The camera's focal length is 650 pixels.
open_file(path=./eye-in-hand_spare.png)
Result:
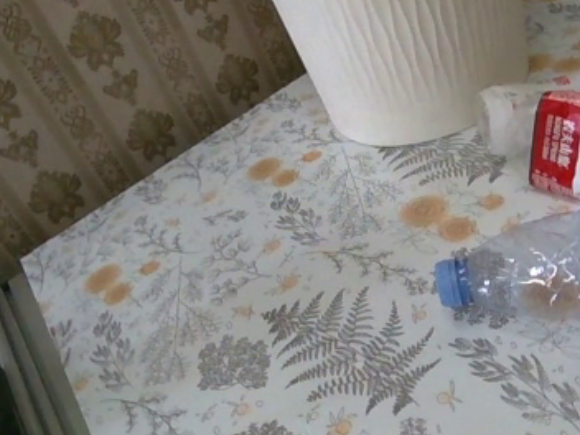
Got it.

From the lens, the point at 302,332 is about 19.5 inches away.
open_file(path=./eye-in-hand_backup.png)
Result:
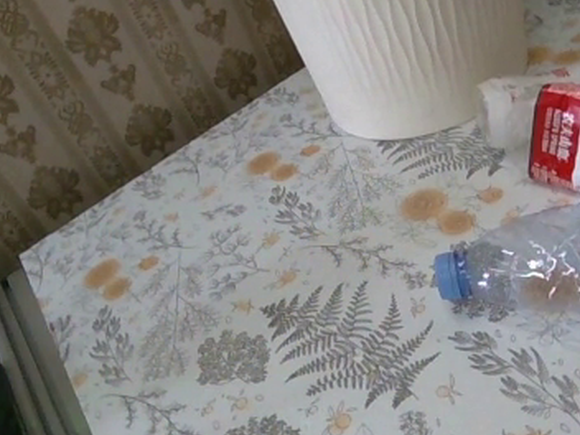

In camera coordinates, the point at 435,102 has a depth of 23.4 inches.
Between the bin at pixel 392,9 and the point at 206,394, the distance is 13.4 inches.
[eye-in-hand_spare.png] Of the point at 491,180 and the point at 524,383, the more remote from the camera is the point at 491,180.
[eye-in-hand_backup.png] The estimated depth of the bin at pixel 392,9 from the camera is 20.8 inches.
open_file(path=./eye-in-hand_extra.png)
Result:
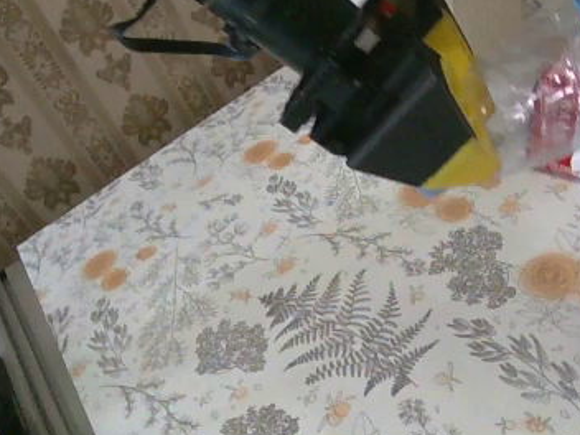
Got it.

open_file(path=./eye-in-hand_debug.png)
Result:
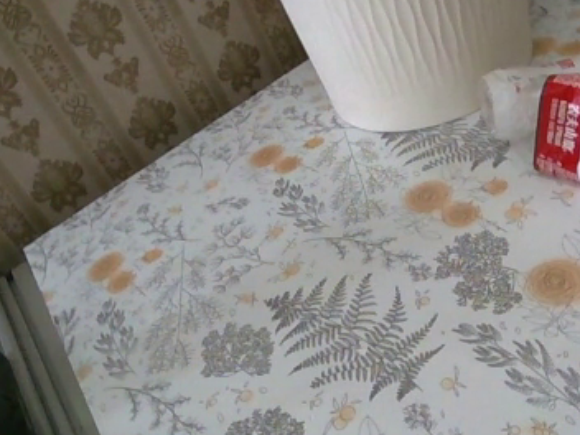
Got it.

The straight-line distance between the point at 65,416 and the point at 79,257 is 8.3 inches.
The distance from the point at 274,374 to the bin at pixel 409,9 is 12.3 inches.
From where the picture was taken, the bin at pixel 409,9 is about 20.7 inches away.
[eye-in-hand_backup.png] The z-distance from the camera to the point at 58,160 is 31.4 inches.
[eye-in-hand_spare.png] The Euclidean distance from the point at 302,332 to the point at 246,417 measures 3.1 inches.
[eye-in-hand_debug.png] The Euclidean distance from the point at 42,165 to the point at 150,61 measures 7.3 inches.
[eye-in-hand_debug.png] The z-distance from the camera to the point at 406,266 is 19.4 inches.
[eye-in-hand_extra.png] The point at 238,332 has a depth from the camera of 19.9 inches.
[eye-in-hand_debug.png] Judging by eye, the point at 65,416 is 20.5 inches from the camera.
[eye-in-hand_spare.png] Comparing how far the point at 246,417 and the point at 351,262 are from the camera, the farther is the point at 351,262.
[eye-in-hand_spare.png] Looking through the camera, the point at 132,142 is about 33.0 inches away.
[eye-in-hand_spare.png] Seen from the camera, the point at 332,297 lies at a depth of 20.1 inches.
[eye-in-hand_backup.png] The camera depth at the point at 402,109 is 23.8 inches.
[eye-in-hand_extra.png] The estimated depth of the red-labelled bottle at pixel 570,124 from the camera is 17.9 inches.
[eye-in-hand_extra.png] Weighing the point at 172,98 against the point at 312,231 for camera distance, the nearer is the point at 312,231.
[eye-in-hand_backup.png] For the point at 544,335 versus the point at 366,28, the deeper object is the point at 366,28.
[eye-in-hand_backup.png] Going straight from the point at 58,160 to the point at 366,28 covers 17.3 inches.
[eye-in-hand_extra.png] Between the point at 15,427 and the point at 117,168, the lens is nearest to the point at 15,427.
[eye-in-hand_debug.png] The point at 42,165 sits 31.1 inches from the camera.
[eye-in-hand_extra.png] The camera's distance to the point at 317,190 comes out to 23.7 inches.
